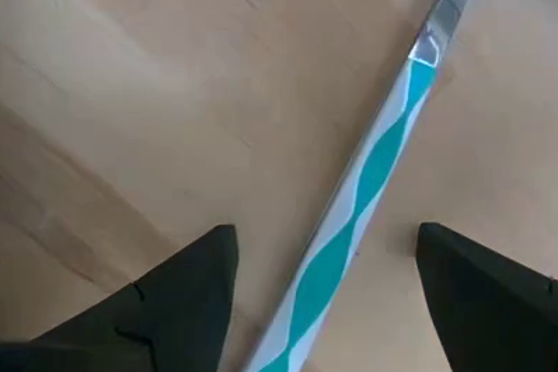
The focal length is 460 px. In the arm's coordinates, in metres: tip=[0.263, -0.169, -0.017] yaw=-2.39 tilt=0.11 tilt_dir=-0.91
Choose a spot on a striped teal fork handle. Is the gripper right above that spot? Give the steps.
Striped teal fork handle: pixel (366, 187)
Going straight down, the gripper lands at: (337, 247)
Gap right in the image ≈ 0.006 m
Gap up in the image ≈ 0.015 m
Image right, in the arm's axes = (cos(yaw), sin(yaw)) = (cos(-2.39), sin(-2.39)) = (-0.731, -0.683)
Image up, in the arm's axes = (-sin(yaw), cos(yaw)) = (0.683, -0.731)
Move = gap right * image right + gap up * image up = 0.006 * (-0.731, -0.683) + 0.015 * (0.683, -0.731) = (0.006, -0.015) m
Target = tip + move = (0.263, -0.169) + (0.006, -0.015) = (0.269, -0.184) m
Length of the move = sqrt(0.006^2 + (-0.015)^2) = 0.016 m
Lined up (within 0.02 m)? 0.016 < 0.02, so yes
